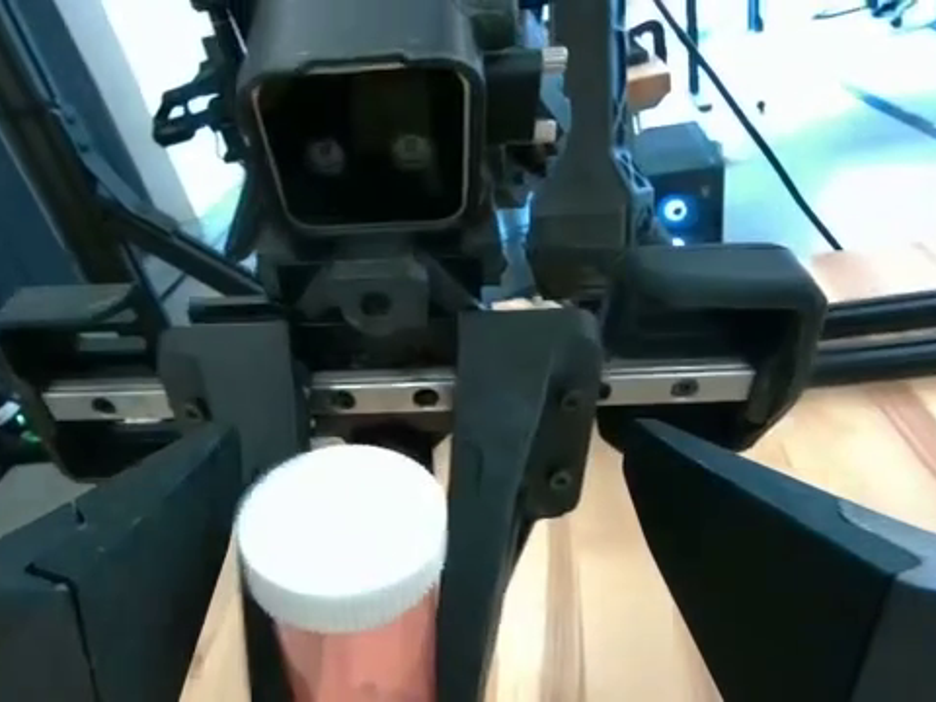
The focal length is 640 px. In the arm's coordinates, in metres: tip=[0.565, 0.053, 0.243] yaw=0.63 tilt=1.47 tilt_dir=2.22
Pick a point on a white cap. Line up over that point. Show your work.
White cap: at (342, 517)
Spot straight below the gripper: (458, 490)
Gap right in the picture: about -0.014 m
Gap up in the picture: about -0.027 m
Picture right, in the arm's axes = (cos(yaw), sin(yaw)) = (cos(0.63), sin(0.63)) = (0.808, 0.589)
Picture up, in the arm's axes = (-sin(yaw), cos(yaw)) = (-0.589, 0.808)
Move = gap right * picture right + gap up * picture up = -0.014 * (0.808, 0.589) + (-0.027) * (-0.589, 0.808) = (0.005, -0.030) m
Target = tip + move = (0.565, 0.053) + (0.005, -0.030) = (0.570, 0.023) m
Distance to move = sqrt(0.005^2 + (-0.030)^2) = 0.030 m
Lined up before the move (within 0.02 m)? 0.030 >= 0.02, so no
